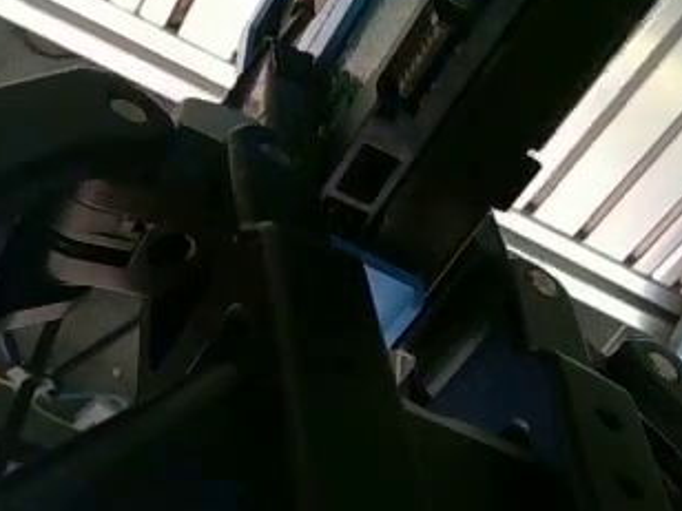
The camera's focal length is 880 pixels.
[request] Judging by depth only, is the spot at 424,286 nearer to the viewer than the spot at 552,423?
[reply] no
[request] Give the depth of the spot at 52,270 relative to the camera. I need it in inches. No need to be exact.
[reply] That's 4 inches.
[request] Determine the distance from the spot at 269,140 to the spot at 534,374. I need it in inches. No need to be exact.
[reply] About 2 inches, straight-line.
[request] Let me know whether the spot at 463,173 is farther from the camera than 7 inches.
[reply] no
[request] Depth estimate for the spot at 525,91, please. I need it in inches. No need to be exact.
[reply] That's 4 inches.
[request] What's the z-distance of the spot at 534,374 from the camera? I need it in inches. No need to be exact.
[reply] That's 4 inches.
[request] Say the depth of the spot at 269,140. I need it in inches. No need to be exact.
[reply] The depth is 5 inches.
